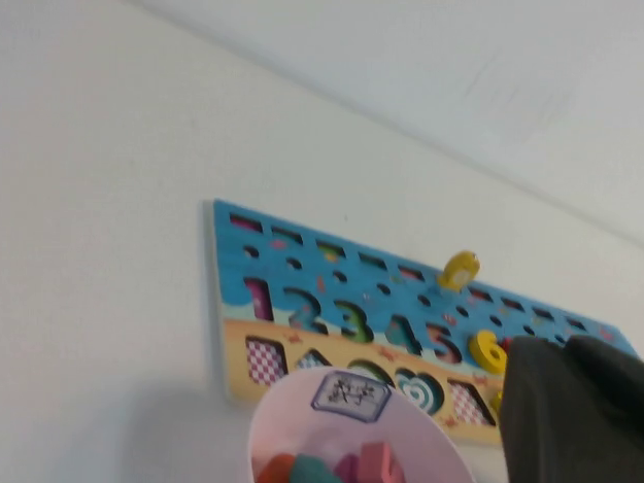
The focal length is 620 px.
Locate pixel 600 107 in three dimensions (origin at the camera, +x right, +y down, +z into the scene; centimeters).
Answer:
(34.7, -16.7, 78.9)

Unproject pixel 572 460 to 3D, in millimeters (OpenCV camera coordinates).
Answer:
(31, 27, 78)

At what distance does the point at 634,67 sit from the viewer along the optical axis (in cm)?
75.6

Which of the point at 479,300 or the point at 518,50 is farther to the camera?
the point at 518,50

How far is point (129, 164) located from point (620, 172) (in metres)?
0.681

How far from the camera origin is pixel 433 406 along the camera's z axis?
389 millimetres

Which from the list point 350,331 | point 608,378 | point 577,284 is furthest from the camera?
point 577,284

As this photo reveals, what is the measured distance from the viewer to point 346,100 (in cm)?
74.7

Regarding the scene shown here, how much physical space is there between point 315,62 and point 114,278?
0.447 metres

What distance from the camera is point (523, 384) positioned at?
10.3 centimetres

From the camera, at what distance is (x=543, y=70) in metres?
0.750

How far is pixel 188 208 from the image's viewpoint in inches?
16.98

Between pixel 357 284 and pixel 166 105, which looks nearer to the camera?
pixel 357 284

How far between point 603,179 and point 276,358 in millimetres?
665

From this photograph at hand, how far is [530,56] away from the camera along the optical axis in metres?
0.737

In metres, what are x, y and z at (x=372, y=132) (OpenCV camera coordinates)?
(0.060, -0.130, 0.744)

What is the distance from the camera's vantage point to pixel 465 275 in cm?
51.4

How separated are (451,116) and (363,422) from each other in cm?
54.5

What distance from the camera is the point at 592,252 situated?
80.4 cm

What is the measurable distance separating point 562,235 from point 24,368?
0.683 m

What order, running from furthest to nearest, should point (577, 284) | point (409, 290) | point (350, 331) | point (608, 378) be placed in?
point (577, 284), point (409, 290), point (350, 331), point (608, 378)

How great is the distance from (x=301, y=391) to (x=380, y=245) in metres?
0.256

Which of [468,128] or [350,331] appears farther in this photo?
[468,128]
